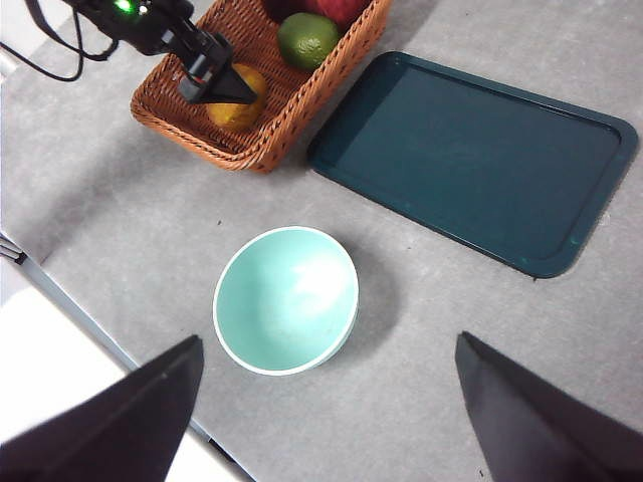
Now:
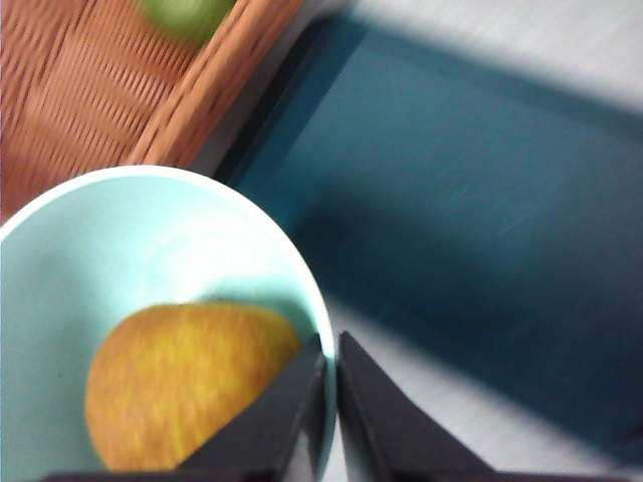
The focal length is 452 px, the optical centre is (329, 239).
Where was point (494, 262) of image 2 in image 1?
[477, 181]
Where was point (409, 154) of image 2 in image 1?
[434, 126]
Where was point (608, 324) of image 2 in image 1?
[535, 211]
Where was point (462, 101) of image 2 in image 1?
[467, 99]
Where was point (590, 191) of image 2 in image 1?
[533, 145]
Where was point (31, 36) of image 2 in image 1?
hidden
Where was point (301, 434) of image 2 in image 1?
on the gripper
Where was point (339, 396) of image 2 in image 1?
on the gripper
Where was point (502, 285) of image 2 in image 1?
[480, 192]
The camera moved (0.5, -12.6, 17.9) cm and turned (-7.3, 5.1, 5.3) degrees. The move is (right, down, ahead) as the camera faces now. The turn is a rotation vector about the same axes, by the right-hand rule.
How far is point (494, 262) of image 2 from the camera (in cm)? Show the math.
Match in image 1: (477, 181)
Lens distortion: small
Without the rotation = (477, 181) rotated by (7.3, -5.1, -5.3) degrees = (428, 112)
Disparity in y = 112 - 262 = -150 px
Pixels from centre = 112 - 239 = -127 px
Depth = (focal length * move down - pixels from centre * move ahead) / disparity = (452 * (-12.6) - (-127) * 17.9) / (-150) = (-5695.2 - (-2273.3)) / (-150) = -3421.9 / (-150) = 22.8 cm
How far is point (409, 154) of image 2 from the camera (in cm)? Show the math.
Match in image 1: (434, 126)
Lens distortion: small
Without the rotation = (434, 126) rotated by (7.3, -5.1, -5.3) degrees = (382, 57)
Disparity in y = 57 - 154 = -97 px
Pixels from centre = 57 - 239 = -182 px
Depth = (focal length * move down - pixels from centre * move ahead) / disparity = (452 * (-12.6) - (-182) * 17.9) / (-97) = (-5695.2 - (-3257.8)) / (-97) = -2437.4 / (-97) = 25.1 cm
